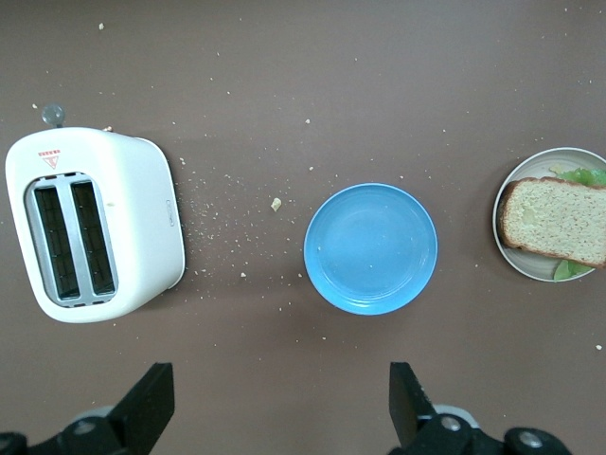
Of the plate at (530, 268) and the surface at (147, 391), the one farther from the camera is the plate at (530, 268).
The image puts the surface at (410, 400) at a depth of 11.7 cm.
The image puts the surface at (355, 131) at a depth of 54.7 cm.
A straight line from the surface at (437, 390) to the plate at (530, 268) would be 24.3 cm long.
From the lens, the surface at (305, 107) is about 54.3 cm away.
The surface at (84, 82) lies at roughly 54.1 cm from the camera.
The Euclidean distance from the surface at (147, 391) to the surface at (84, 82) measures 56.9 cm.
